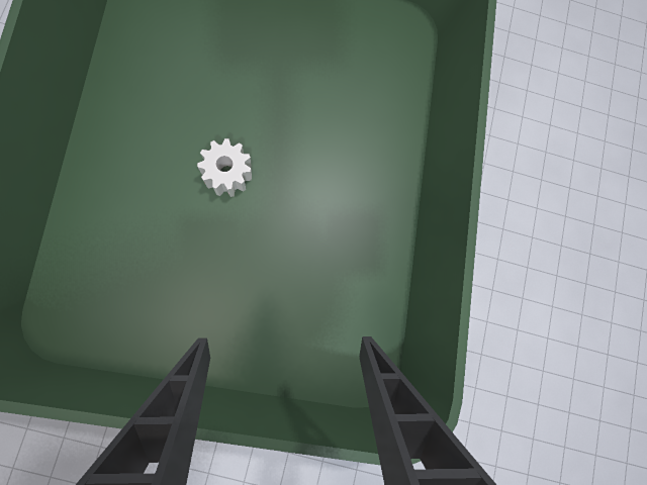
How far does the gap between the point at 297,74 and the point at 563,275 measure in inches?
9.66

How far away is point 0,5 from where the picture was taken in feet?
0.714

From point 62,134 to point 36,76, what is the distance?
0.039m

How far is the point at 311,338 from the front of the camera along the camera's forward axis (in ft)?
0.736

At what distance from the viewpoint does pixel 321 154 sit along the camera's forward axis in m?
0.243

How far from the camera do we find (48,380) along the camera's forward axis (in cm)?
16.5

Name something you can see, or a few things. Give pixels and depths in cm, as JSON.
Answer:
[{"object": "gear", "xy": [221, 161], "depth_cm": 21.8}, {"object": "bin", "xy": [166, 262], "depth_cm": 21.3}]

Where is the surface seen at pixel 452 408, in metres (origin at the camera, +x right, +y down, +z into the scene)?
(0.061, 0.081, 0.170)

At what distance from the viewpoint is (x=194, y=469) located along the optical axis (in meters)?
0.203

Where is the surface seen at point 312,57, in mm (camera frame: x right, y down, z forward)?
(-10, -139, 252)

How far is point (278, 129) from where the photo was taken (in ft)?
0.785

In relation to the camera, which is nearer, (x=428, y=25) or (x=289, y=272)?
(x=289, y=272)

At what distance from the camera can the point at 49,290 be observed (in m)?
0.198

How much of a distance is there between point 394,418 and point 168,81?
0.249 m

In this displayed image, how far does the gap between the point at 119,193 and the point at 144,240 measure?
3.7cm

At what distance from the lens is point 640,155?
0.293 meters
